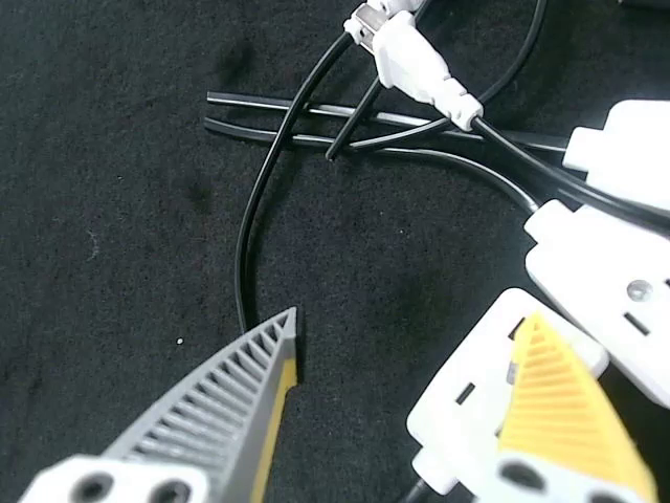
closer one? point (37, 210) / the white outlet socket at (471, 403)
the white outlet socket at (471, 403)
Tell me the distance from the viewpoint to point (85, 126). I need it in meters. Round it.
0.22 meters
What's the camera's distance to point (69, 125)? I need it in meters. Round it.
0.23 meters
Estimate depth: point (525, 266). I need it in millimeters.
150 millimeters
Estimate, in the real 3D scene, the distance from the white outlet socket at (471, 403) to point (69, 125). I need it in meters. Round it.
0.21 meters
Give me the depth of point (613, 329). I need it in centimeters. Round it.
13 centimeters
